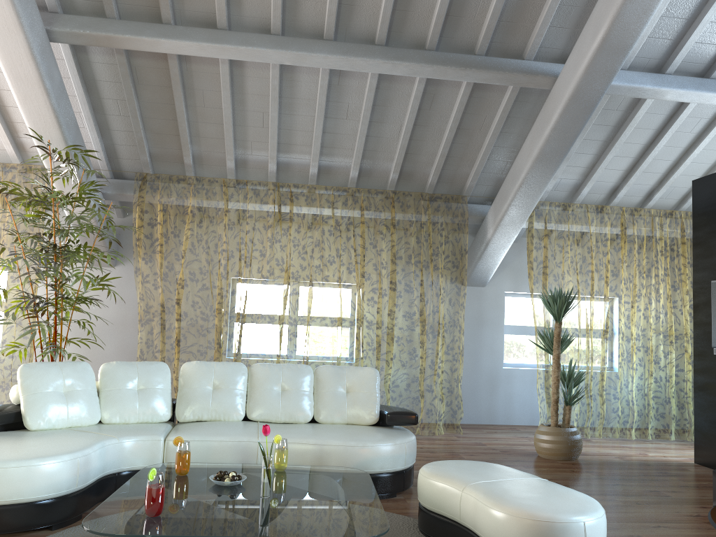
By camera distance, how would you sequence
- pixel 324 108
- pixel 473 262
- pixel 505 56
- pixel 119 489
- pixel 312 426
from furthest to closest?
pixel 473 262, pixel 324 108, pixel 505 56, pixel 312 426, pixel 119 489

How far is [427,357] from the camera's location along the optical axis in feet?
38.5

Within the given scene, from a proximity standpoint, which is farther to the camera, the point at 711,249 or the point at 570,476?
the point at 711,249

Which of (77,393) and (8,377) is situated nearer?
(77,393)

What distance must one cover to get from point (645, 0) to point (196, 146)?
163 inches

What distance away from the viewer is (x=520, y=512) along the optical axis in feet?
8.65

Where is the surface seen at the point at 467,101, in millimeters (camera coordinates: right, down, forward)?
(1016, -1555, 5759)

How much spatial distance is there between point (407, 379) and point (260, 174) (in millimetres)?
6618

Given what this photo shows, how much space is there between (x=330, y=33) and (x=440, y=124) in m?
1.51

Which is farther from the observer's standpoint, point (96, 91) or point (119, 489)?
point (96, 91)

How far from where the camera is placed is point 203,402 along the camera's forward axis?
4.30m

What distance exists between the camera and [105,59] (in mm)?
5277

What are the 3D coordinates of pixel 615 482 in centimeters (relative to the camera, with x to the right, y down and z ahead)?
(196, 163, 471)

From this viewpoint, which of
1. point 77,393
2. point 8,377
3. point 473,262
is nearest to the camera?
point 77,393

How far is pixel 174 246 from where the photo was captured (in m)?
12.7

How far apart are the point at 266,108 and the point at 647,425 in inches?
423

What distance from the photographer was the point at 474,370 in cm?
747

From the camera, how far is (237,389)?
4402mm

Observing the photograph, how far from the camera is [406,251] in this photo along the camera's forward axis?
12.5 metres

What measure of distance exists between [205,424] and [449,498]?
1.80 m

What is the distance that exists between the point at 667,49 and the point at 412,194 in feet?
24.3

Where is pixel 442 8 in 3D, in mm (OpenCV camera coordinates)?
(659, -2031, 4848)

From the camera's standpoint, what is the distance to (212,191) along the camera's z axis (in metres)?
12.5
